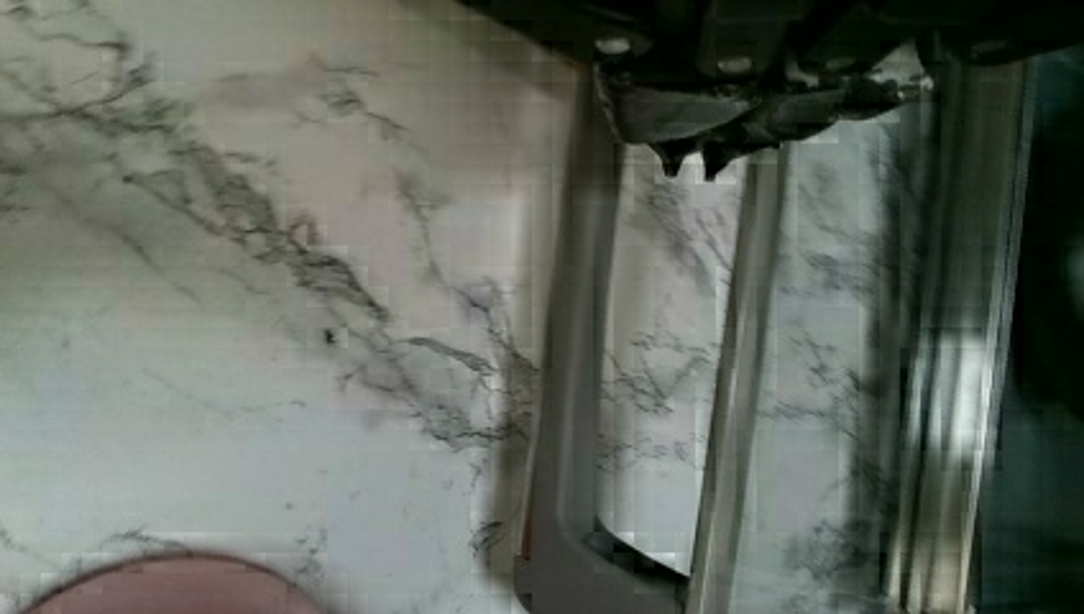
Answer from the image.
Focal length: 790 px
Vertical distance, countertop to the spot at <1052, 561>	3 centimetres.
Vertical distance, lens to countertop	23 centimetres.
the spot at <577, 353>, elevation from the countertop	4 centimetres.
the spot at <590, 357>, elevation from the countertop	4 centimetres.
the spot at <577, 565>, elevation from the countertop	5 centimetres.
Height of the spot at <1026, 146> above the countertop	5 centimetres.
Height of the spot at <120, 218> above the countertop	0 centimetres.
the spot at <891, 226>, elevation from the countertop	0 centimetres.
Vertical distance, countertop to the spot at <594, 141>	3 centimetres.
